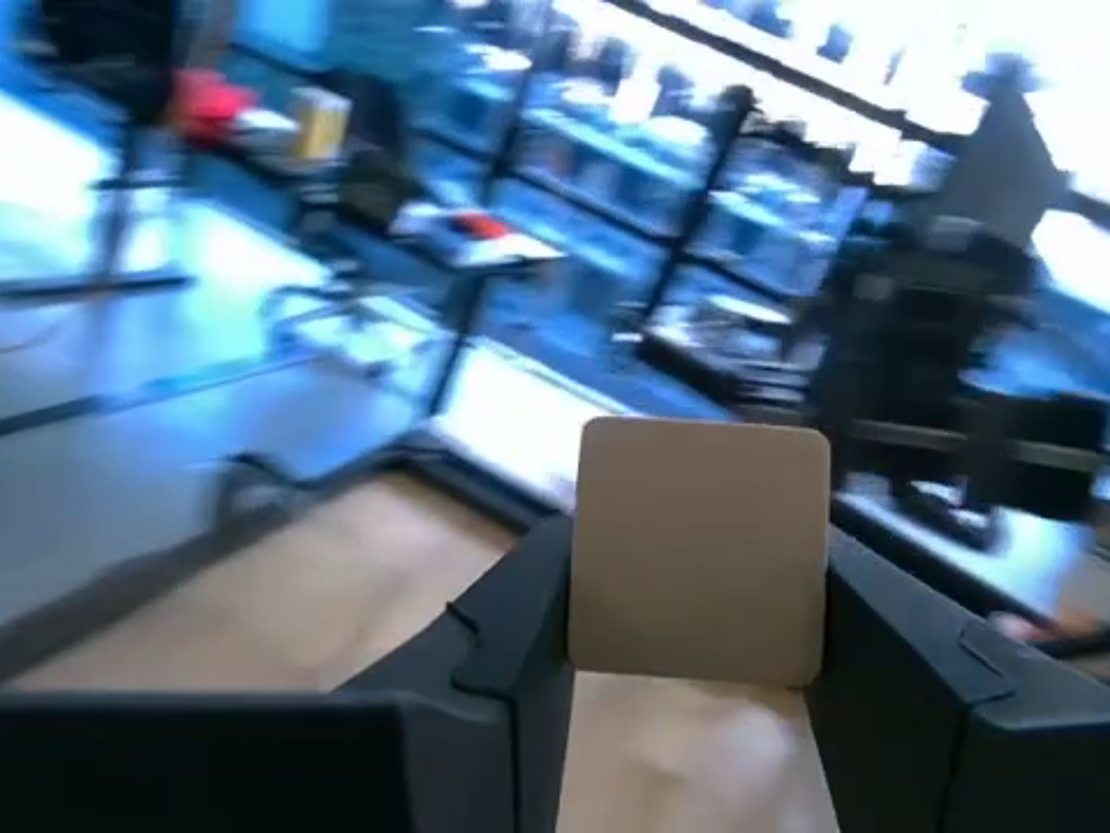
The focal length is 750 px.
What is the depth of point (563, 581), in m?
0.084
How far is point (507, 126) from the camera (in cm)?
353.7
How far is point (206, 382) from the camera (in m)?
2.650
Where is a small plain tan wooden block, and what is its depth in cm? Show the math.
Pixel: (704, 494)
Opposite edges: (692, 675), (707, 424)
Size in pixels = √((707 - 692)² + (675 - 424)²) = 251 px
Actual size ≈ 2.9 cm
Distance from the camera = focal length · actual size / size in pixels = 750 · 2.9 / 251 = 8.7 cm
